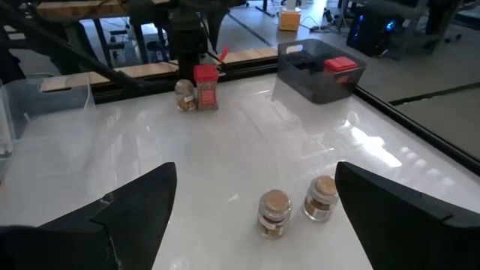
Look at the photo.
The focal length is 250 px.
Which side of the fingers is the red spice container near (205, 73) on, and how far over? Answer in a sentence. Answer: The left/right gap between the gripper fingers and the red spice container near (205, 73) measures 8.1 centimetres to the left.
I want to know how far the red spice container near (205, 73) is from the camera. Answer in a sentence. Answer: The distance from the camera to the red spice container near (205, 73) is 50.0 centimetres.
